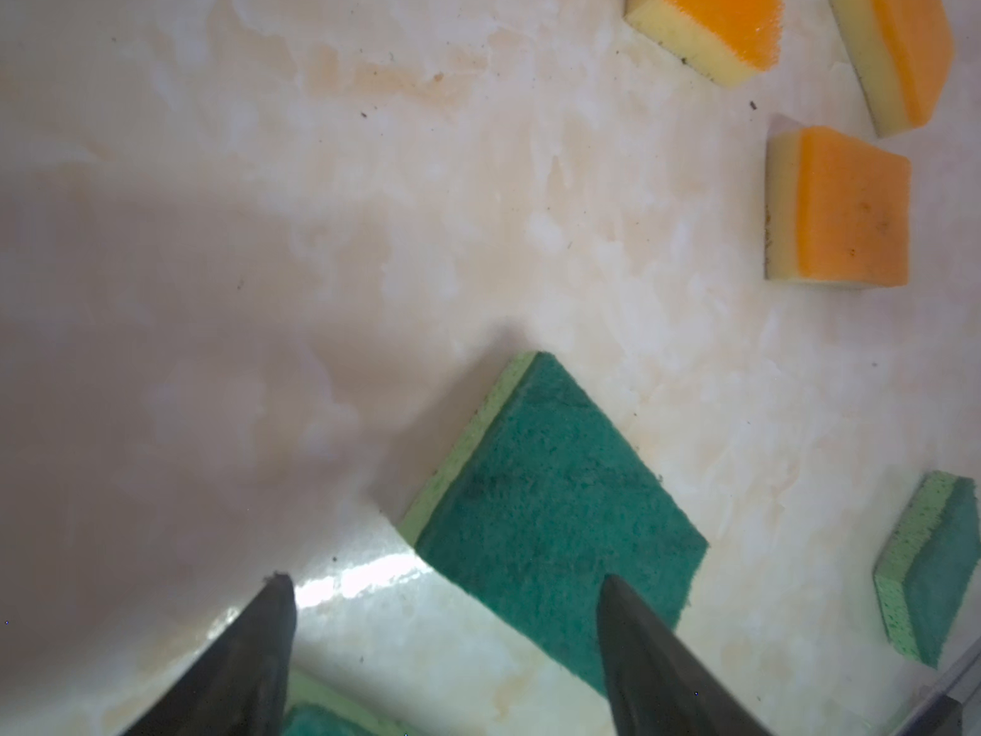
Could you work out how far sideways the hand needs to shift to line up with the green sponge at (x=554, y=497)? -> right by 1.5 in
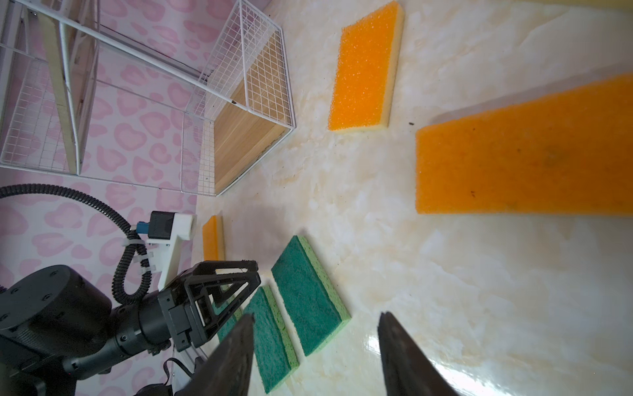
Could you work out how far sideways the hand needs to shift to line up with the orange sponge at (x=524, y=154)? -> right by 5.2 in
